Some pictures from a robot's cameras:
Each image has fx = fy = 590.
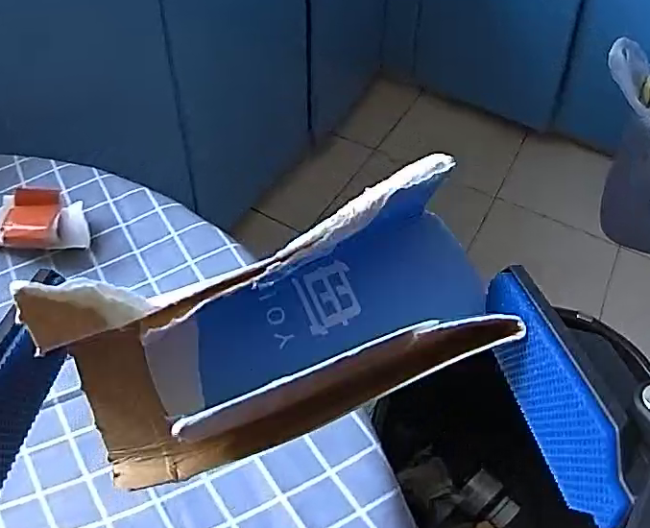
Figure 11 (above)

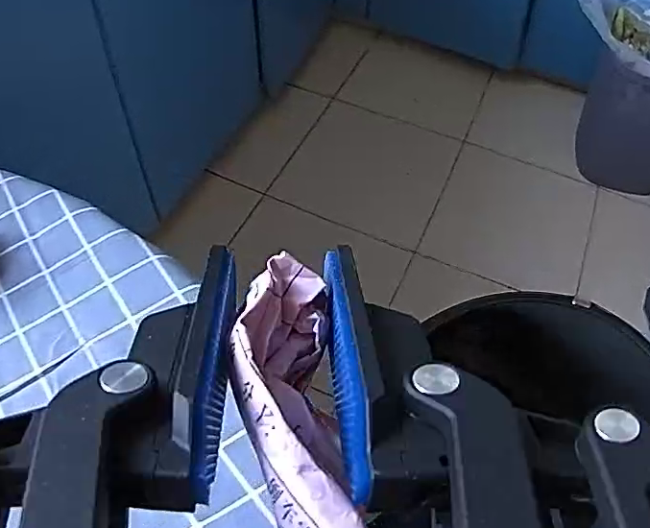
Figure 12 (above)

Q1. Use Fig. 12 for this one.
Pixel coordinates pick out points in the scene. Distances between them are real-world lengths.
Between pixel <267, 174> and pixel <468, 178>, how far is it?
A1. 380 mm

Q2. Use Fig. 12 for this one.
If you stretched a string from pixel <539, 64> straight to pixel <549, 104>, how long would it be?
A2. 90 mm

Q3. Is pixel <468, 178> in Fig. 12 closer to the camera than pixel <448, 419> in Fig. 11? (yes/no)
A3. no

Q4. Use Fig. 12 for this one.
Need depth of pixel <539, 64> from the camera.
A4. 1200 mm

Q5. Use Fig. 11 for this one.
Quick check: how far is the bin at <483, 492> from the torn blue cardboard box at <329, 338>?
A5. 489 mm

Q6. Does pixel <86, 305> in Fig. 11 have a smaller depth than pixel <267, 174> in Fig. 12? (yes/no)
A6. yes

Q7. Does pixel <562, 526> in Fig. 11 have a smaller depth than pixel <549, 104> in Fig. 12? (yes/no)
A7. yes

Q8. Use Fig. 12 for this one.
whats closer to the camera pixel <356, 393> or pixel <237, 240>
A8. pixel <356, 393>

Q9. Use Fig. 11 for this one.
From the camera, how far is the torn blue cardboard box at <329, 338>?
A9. 115 mm

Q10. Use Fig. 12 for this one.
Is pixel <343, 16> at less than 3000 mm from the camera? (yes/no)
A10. yes

